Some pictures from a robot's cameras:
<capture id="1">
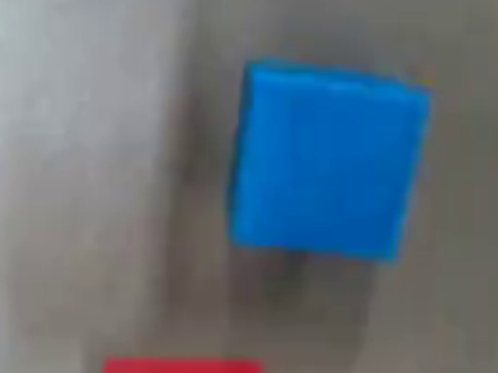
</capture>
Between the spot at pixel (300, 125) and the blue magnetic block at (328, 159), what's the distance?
9 millimetres.
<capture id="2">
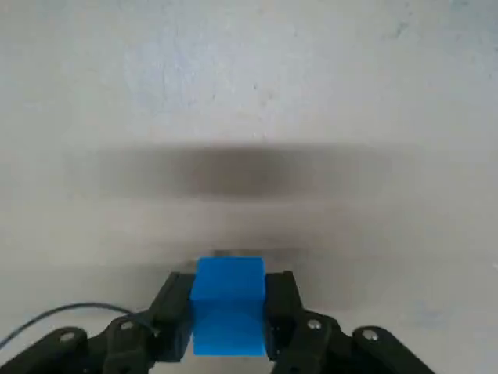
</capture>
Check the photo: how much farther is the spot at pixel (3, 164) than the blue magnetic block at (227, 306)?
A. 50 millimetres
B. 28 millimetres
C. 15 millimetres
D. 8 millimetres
A. 50 millimetres
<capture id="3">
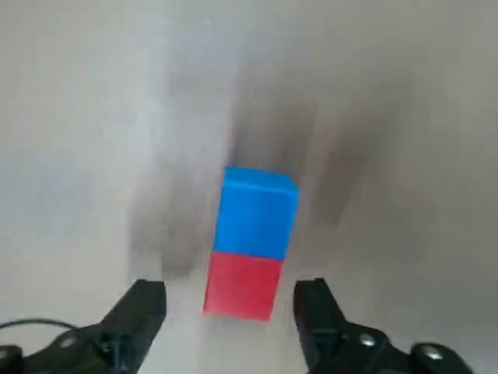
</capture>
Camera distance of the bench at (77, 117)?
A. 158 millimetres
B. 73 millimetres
A. 158 millimetres
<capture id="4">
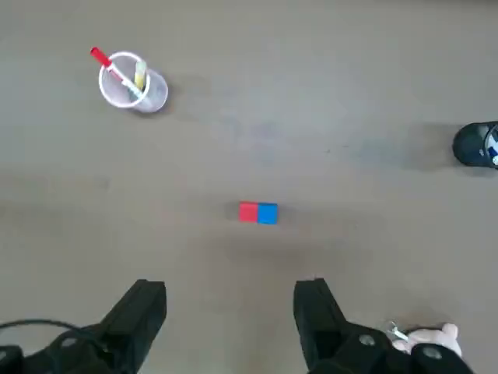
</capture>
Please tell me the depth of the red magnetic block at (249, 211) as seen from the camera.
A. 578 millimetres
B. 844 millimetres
A. 578 millimetres
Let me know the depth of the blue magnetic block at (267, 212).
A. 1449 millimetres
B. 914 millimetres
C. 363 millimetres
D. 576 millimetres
D. 576 millimetres
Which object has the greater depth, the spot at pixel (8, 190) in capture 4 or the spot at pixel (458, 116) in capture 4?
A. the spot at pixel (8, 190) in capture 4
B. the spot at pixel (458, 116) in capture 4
A. the spot at pixel (8, 190) in capture 4
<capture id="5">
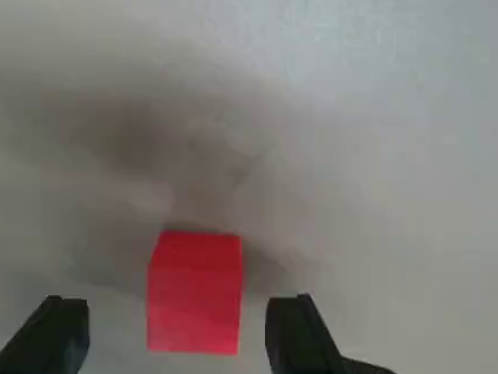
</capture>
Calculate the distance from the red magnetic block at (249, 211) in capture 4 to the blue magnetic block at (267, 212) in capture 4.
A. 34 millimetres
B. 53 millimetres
A. 34 millimetres
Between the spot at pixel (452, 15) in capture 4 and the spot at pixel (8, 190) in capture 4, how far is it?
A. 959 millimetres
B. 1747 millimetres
A. 959 millimetres
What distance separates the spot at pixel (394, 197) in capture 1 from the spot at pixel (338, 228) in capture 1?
13 millimetres.
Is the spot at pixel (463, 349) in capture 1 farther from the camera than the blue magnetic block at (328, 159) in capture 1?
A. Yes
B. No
A. Yes
